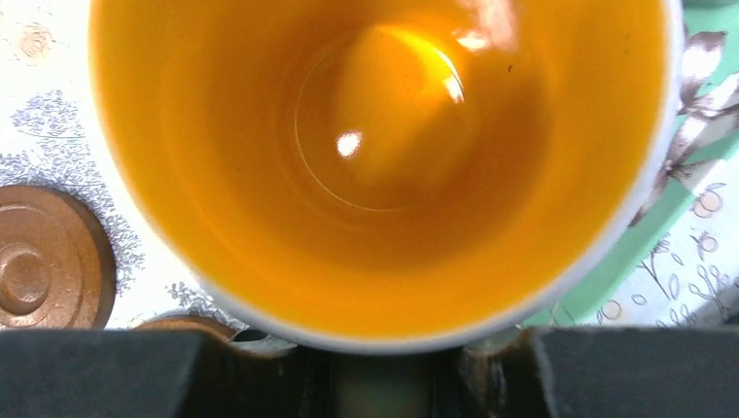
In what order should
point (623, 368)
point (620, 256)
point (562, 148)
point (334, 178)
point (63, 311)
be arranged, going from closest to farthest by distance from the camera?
point (623, 368) < point (562, 148) < point (334, 178) < point (620, 256) < point (63, 311)

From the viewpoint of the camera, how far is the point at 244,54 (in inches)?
4.46

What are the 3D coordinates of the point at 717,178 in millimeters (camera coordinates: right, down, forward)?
(166, -15, 192)

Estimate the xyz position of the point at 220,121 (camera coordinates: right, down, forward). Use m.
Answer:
(-0.036, -0.021, 0.104)

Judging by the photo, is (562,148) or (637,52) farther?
(562,148)

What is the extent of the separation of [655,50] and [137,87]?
3.40 inches

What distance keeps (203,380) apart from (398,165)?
0.449ft

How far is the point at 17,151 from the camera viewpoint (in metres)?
0.261

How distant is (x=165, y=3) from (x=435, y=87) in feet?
0.332

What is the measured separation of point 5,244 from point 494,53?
28.8cm

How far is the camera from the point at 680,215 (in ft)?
0.584

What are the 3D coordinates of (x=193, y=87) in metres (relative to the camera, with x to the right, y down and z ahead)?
(-0.038, -0.027, 0.093)

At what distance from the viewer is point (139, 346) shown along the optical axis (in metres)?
0.034

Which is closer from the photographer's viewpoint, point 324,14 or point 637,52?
point 637,52

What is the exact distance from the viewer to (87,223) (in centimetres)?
24.2

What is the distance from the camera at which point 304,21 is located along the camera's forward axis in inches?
5.24

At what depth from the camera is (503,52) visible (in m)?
0.120

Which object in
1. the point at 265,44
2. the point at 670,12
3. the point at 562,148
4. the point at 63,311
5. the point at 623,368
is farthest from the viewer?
the point at 63,311

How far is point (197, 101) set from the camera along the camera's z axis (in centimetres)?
9.5

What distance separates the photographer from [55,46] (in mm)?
257

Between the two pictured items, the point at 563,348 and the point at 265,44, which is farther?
the point at 265,44

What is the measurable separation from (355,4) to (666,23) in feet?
0.330
